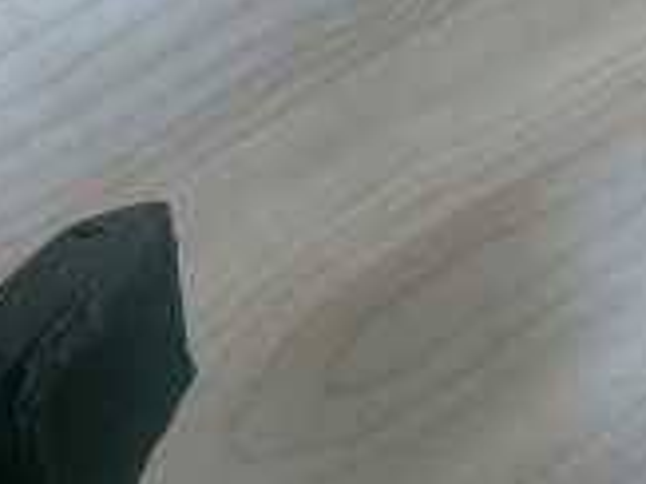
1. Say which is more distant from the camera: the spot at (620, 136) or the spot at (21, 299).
Looks like the spot at (620, 136).
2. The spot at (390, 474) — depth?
Around 15.7 cm.
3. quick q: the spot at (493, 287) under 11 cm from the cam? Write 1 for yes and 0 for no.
0
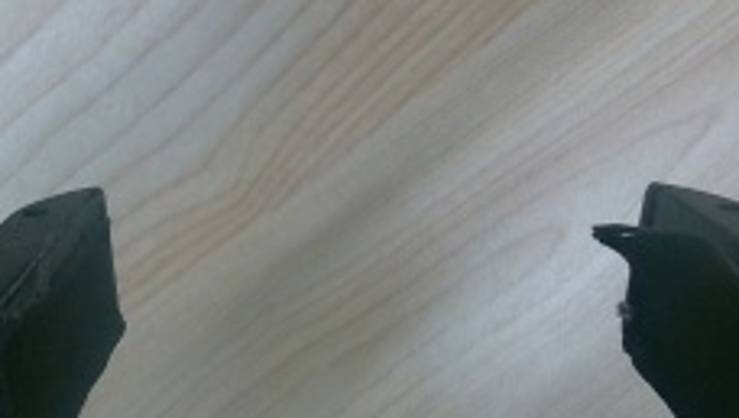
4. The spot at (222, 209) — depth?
Around 17.1 cm.
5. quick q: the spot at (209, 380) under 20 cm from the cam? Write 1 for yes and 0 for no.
1
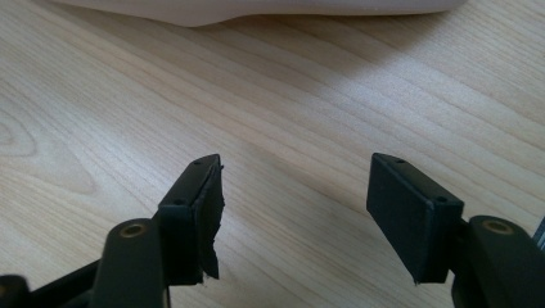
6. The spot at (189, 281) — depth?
Around 7.2 cm.
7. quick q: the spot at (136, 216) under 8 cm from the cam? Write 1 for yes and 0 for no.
0
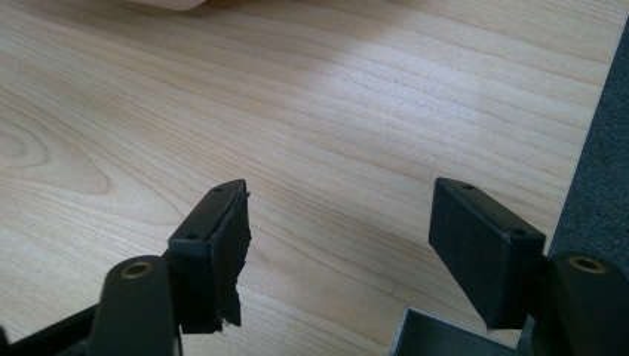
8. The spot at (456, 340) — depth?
Around 12.3 cm.
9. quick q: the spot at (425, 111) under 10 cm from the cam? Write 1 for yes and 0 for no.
0
